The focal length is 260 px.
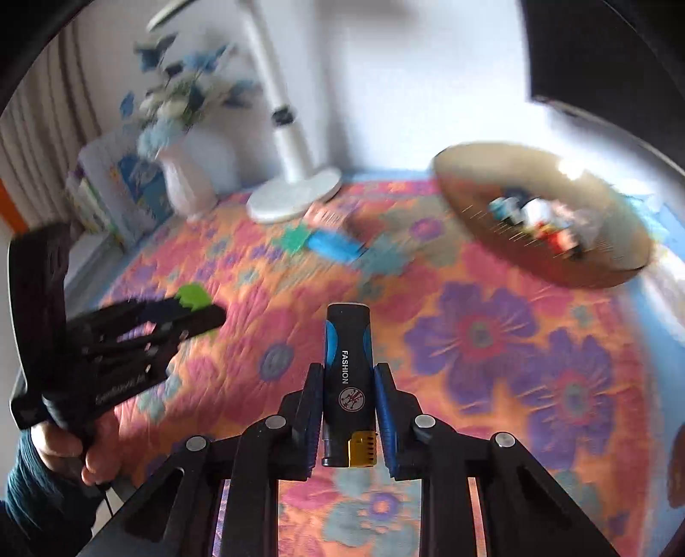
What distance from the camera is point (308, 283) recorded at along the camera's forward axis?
25.4 centimetres

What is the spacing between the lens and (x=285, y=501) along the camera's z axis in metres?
0.128

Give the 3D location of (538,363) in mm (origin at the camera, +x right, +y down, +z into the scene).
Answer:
(142, 44, 153)

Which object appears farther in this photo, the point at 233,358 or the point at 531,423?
the point at 233,358

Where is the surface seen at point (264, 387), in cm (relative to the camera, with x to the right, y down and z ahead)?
(-6.2, 6.4, 18.9)

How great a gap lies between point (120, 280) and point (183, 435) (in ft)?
1.251

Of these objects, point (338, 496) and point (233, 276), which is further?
point (233, 276)

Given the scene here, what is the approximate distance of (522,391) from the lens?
0.474ft

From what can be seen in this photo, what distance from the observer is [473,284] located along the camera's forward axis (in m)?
0.214

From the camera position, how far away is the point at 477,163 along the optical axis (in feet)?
0.932

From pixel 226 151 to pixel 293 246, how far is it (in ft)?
1.214

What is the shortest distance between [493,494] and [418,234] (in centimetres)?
26.2

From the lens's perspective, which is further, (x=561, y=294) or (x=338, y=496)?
(x=561, y=294)

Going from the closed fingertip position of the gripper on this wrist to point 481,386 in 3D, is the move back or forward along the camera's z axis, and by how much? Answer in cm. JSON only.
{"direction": "forward", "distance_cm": 2.7}

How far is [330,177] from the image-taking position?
1.258ft

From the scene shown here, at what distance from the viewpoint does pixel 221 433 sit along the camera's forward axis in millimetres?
166

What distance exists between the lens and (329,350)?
117 mm

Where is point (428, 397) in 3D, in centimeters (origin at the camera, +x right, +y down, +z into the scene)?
(5.5, 6.2, 16.0)

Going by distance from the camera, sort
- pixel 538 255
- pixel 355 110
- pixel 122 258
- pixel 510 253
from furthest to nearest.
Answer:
pixel 122 258 → pixel 355 110 → pixel 510 253 → pixel 538 255

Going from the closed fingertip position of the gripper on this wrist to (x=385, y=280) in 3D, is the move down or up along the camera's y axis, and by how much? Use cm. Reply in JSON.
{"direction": "up", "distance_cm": 5.7}

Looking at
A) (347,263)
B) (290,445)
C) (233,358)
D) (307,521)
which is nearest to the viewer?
(290,445)

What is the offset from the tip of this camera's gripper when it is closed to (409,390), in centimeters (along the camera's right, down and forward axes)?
(4.2, 2.1, 3.8)

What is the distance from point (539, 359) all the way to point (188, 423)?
0.281 metres

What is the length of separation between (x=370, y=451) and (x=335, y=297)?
159 mm

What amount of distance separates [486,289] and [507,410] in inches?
4.25

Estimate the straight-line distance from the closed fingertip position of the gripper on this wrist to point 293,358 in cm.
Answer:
8.4

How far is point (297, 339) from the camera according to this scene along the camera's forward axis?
0.702ft
